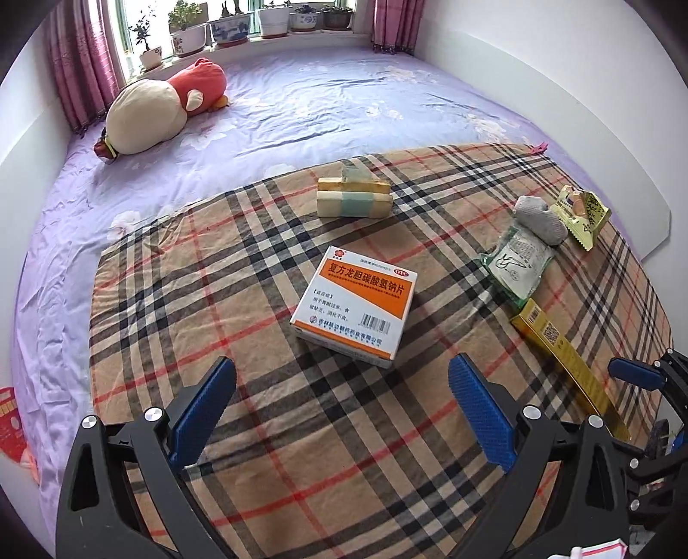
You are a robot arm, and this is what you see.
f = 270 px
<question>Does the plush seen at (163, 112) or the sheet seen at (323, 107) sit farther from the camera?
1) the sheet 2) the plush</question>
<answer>1)</answer>
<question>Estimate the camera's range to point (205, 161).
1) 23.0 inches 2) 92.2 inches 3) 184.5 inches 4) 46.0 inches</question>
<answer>1)</answer>
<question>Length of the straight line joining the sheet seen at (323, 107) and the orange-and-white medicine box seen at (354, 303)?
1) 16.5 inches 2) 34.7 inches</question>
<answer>2)</answer>
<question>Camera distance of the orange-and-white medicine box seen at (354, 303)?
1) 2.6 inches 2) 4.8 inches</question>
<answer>2)</answer>
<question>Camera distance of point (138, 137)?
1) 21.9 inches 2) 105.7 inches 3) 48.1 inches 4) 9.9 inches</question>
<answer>1)</answer>
